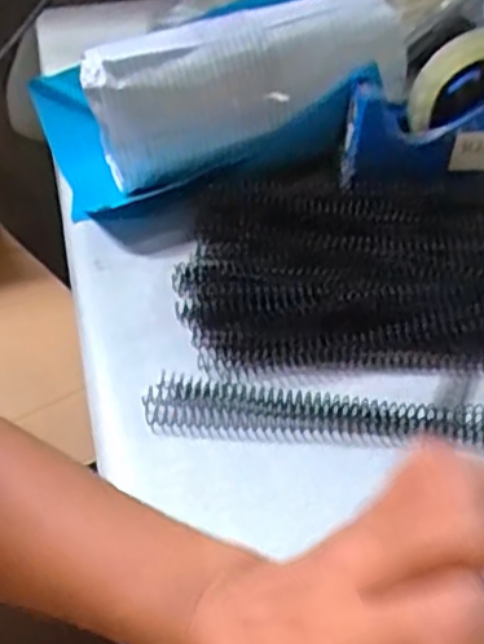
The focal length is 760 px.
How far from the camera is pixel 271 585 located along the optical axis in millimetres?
229

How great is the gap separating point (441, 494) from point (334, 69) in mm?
527

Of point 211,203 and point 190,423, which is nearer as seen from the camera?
point 190,423

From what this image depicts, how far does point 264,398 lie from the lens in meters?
0.498

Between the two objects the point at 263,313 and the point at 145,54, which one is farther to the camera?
the point at 145,54

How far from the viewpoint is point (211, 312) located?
538mm

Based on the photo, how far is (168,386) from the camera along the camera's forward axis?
50.1 centimetres

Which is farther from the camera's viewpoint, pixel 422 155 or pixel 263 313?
pixel 422 155

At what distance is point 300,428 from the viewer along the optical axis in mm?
486

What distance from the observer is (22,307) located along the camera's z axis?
2.404 ft

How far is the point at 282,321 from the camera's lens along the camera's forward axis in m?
0.529

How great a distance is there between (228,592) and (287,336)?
30.1cm

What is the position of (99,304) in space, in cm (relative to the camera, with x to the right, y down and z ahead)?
(-10.9, -1.0, 58.6)

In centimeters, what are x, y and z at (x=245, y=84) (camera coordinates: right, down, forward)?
(0.1, -17.8, 64.5)

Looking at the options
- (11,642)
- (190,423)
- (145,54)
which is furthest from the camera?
(145,54)

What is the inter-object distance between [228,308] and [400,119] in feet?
0.781

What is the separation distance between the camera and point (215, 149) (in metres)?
0.644

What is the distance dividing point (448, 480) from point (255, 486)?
284 millimetres

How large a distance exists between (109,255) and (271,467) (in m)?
0.241

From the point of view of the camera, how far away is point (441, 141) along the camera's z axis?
64.2 centimetres

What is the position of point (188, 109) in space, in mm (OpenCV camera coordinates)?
(-43, -159, 638)

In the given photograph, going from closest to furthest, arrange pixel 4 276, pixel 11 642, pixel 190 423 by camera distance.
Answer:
1. pixel 190 423
2. pixel 11 642
3. pixel 4 276

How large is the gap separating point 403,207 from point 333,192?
55 millimetres
